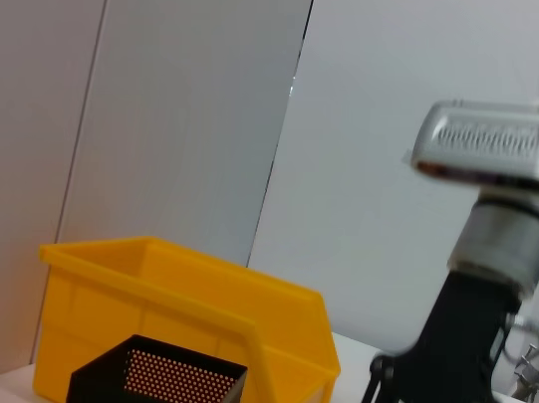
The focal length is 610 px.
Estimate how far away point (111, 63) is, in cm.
51.9
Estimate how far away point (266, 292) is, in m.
0.538
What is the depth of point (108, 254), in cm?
52.3
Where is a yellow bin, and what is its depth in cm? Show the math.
Location: (114, 290)
Opposite edges: (45, 301), (331, 392)
Size in the image = sqrt((331 - 45)**2 + (392 - 301)**2) = 300 px
Physical size ~ 23.8 cm
Distance from the camera = focal length * physical size / size in the image = 610 * 23.8 / 300 = 48.4 cm
